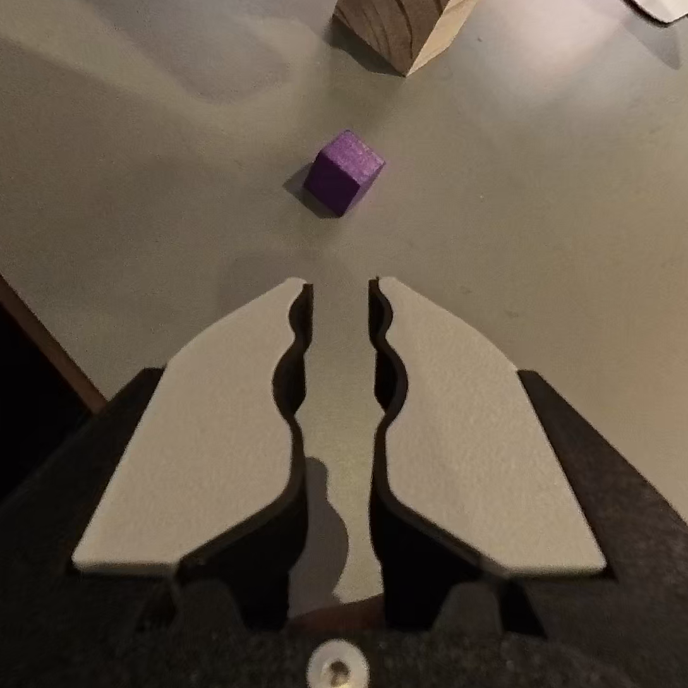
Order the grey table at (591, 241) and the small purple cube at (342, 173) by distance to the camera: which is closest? the small purple cube
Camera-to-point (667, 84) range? 0.372 m
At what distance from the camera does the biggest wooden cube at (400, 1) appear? 0.230 m
